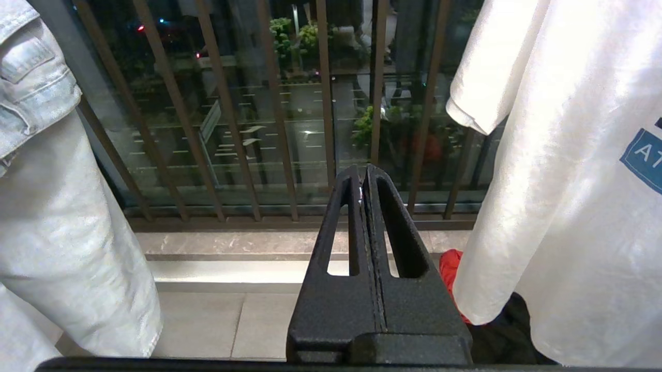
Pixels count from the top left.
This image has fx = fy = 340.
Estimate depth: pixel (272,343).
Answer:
About 115.9 cm from the camera.
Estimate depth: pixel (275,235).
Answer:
About 122.4 cm from the camera.
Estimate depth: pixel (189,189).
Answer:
About 119.6 cm from the camera.
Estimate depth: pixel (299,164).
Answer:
About 109.4 cm from the camera.
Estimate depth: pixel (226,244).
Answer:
About 121.8 cm from the camera.
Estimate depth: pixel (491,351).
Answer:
About 80.6 cm from the camera.
